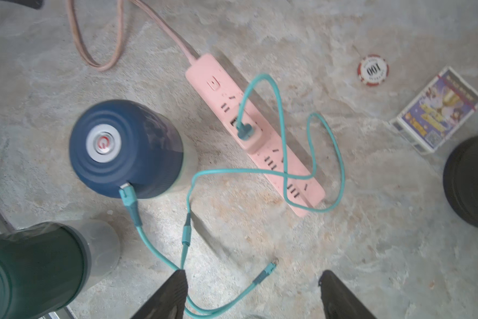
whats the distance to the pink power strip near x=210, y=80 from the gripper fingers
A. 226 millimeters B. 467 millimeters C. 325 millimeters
A. 226 millimeters
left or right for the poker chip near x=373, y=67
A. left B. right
B. right
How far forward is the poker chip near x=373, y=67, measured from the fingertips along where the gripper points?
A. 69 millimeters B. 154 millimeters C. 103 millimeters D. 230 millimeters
D. 230 millimeters
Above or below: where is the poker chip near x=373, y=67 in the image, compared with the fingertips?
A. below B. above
B. above
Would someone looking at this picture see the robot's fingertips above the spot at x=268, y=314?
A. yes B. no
A. yes
